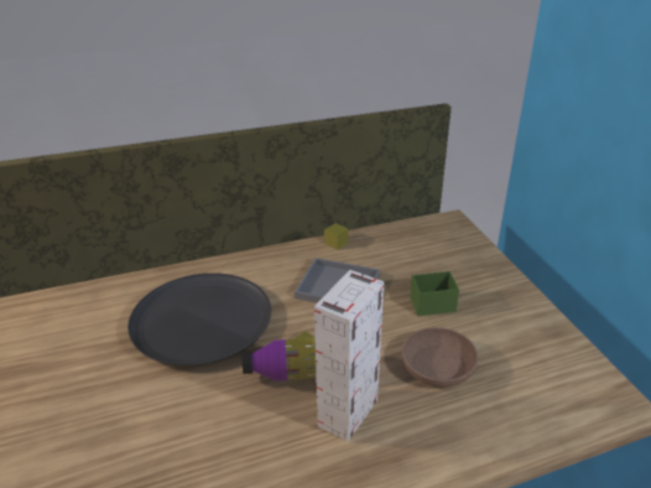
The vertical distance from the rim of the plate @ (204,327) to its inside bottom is 1.2 centimetres.
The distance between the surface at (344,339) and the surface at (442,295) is 31.6 centimetres.
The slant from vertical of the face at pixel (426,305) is 0 deg.
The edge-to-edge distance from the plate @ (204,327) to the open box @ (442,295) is 22.5 centimetres.
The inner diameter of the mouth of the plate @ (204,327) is 20.9 centimetres.
